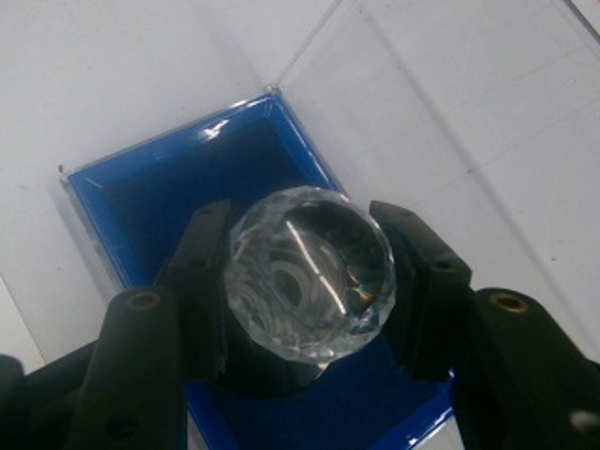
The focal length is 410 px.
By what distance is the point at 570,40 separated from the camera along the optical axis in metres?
0.24

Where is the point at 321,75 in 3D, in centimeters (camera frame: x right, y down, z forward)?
(1.0, -6.8, 18.7)

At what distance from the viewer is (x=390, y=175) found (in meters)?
0.18

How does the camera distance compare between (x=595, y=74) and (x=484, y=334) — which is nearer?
(x=484, y=334)

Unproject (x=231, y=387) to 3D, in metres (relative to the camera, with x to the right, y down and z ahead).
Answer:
(-0.019, 0.045, 0.111)

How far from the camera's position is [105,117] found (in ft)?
0.50

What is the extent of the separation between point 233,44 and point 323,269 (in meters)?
0.13

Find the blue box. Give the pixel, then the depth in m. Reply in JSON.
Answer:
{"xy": [152, 201], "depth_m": 0.135}

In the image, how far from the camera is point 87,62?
0.518 ft

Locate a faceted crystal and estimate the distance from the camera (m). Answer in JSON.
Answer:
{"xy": [308, 272], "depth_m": 0.087}

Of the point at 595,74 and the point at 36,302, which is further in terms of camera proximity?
the point at 595,74

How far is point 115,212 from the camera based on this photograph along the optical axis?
13.0 cm

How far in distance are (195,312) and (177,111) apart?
0.11 meters

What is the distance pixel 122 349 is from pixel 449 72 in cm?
20.5

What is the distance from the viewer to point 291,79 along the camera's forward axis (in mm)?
182

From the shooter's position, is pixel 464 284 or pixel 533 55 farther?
pixel 533 55

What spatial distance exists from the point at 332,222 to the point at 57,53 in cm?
14.1

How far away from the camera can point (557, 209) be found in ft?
0.66

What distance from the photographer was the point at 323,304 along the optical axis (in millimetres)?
85
